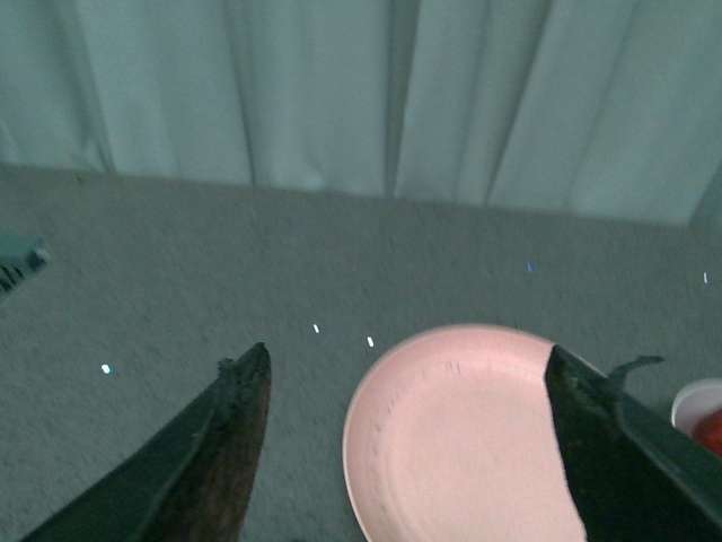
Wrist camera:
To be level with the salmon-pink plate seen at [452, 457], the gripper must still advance 14.2 cm.
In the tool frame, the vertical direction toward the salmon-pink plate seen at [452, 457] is down.
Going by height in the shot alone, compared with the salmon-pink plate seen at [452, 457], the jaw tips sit higher.
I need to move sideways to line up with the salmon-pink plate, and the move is 5.9 cm to the right.
